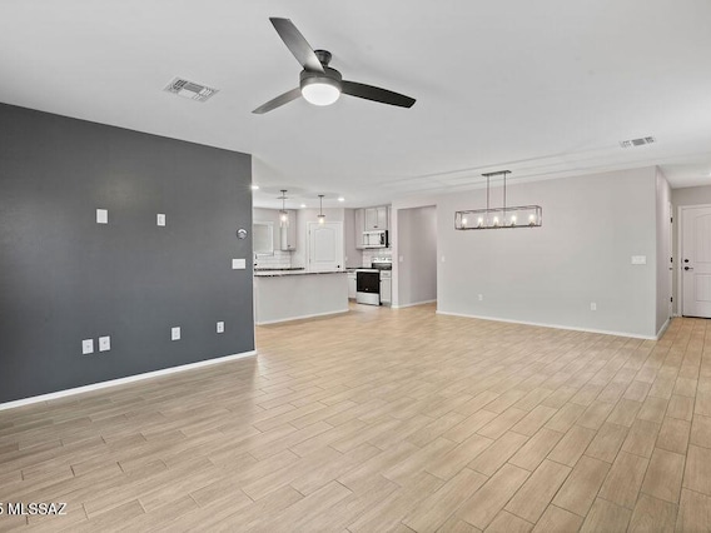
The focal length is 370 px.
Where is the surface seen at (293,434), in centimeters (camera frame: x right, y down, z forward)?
(-45, 123, 271)

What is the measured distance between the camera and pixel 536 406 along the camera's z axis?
3172 millimetres

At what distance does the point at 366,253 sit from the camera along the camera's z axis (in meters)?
10.7

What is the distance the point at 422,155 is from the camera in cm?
490

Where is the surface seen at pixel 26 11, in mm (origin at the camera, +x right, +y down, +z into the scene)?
(-1761, -1365, 1986)

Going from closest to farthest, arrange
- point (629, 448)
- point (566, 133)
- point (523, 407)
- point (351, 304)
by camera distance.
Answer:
point (629, 448) < point (523, 407) < point (566, 133) < point (351, 304)

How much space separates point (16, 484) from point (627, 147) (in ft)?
20.8

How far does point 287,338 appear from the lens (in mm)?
5852

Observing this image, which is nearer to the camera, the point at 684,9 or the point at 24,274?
the point at 684,9

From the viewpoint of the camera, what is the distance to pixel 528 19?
6.73ft

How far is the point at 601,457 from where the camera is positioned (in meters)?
2.37

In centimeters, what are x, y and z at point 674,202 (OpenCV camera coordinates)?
(636, -129, 740)

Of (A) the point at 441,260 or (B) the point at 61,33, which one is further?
(A) the point at 441,260

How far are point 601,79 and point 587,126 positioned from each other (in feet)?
3.74

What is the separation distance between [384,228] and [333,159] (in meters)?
4.78

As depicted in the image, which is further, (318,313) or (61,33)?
(318,313)

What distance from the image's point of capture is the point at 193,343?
4.35 metres

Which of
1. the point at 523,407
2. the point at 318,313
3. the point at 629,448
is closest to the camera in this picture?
the point at 629,448

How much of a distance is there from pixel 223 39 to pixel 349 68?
84cm

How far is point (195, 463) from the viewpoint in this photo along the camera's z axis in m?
2.34

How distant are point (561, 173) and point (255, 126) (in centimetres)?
485

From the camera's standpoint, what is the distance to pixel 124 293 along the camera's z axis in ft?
12.6

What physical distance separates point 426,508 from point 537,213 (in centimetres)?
496
